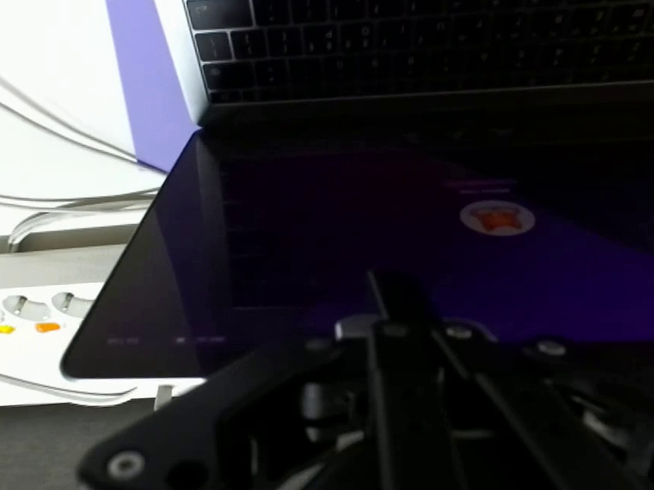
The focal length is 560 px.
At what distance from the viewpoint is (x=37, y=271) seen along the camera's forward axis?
42.2cm

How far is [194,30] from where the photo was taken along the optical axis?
11.35 inches

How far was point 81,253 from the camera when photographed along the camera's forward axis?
42.8cm

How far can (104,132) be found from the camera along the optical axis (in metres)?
0.35

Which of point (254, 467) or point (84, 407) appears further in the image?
point (84, 407)

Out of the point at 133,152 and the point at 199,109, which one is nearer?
the point at 199,109

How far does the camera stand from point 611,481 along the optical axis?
7.7 cm

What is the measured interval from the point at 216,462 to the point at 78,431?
693 mm

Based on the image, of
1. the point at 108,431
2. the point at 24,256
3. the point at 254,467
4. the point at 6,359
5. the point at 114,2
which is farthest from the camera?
the point at 108,431

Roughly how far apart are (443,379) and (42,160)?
0.34 meters

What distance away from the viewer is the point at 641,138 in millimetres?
291

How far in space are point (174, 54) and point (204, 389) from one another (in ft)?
0.79

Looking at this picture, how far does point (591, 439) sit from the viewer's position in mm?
88

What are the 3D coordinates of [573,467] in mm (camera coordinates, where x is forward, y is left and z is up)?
(79, -34, -30)

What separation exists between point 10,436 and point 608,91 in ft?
2.45

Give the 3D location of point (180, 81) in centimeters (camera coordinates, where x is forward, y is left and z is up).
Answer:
(31.1, 8.2, 9.2)

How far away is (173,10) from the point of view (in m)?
0.28

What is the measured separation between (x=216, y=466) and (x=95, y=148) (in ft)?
1.04

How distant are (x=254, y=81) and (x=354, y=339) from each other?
0.22m

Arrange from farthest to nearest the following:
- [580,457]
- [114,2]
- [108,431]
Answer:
[108,431] > [114,2] > [580,457]

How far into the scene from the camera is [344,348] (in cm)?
12.7

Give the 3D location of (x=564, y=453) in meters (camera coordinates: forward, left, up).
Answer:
(0.083, -0.034, -0.030)

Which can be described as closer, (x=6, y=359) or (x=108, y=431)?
(x=6, y=359)
